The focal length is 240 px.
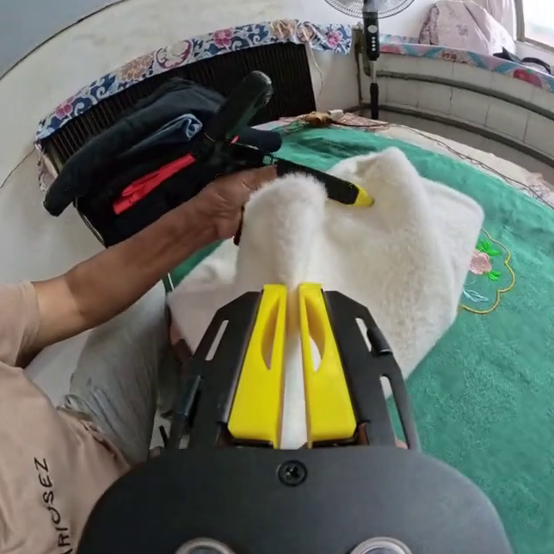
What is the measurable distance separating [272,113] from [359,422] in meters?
1.34

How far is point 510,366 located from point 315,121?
0.95 meters

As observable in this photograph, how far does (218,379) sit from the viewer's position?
0.237ft

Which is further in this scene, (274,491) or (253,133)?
(253,133)

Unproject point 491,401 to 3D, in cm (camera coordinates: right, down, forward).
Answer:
(24.8, 14.4, 18.7)

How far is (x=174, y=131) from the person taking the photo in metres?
0.47

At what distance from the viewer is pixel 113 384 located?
31.1 cm

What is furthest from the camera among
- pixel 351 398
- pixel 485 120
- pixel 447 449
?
pixel 485 120

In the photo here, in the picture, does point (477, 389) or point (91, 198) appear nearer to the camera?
point (477, 389)

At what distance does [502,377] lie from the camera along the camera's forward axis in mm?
197

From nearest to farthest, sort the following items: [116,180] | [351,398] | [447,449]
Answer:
[351,398], [447,449], [116,180]

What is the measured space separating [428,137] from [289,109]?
2.475 ft

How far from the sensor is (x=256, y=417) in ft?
0.20

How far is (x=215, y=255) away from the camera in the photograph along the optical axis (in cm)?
41.2

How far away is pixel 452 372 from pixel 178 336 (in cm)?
39.9

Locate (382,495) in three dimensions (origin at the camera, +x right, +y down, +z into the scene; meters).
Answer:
(0.021, 0.046, 0.035)

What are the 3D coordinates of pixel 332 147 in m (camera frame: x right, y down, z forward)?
(0.168, -0.411, 0.690)

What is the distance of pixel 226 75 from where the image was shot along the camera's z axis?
33.86 inches

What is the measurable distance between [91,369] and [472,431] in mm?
547

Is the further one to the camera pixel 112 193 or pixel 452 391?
pixel 112 193

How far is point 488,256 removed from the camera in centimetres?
31.2

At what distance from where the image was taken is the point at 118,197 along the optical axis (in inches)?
20.40

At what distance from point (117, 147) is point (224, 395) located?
613 millimetres
